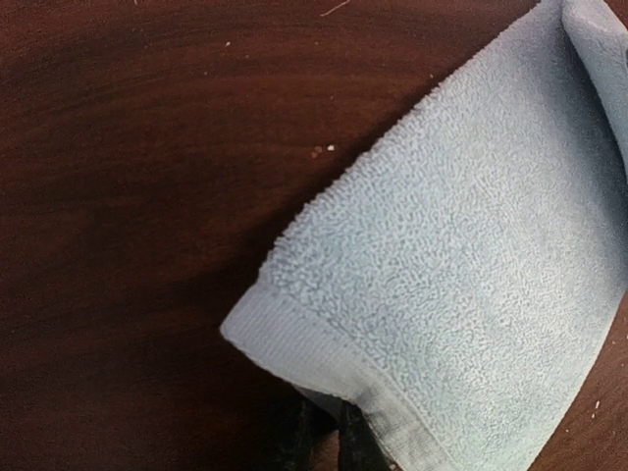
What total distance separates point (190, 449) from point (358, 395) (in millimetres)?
57

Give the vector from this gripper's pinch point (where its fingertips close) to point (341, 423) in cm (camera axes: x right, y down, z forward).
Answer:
(0.4, -0.4, -1.1)

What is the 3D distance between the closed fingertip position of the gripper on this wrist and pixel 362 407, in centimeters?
1.2

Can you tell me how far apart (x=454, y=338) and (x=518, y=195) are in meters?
0.063

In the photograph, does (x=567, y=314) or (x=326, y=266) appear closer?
(x=326, y=266)

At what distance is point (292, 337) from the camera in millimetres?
93

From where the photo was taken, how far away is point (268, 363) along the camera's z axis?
0.091 meters

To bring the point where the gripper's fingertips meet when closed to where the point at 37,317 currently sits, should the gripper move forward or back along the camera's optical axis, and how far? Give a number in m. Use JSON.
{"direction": "back", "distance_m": 0.017}

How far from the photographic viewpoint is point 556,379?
11.6 cm

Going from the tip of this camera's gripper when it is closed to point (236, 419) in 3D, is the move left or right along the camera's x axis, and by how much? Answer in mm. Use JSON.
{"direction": "left", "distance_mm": 27}

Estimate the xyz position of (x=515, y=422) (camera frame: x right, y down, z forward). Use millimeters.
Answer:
(82, 75, 109)

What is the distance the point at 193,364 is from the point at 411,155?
0.096 m

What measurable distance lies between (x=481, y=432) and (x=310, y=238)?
0.328 feet

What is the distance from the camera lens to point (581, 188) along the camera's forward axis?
0.127m

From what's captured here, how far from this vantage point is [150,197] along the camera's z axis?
0.288 ft

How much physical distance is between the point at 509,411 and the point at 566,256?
72mm

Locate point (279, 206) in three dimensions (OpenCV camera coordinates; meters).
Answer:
(-0.013, -0.012, 0.097)

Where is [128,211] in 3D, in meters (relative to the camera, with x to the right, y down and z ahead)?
(-0.057, -0.010, 0.086)

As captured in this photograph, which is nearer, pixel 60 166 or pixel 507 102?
pixel 60 166

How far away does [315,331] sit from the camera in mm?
94

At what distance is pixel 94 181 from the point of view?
0.083 m

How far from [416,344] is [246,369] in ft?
0.177

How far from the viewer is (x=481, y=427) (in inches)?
4.14

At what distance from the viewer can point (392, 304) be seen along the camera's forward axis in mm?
100
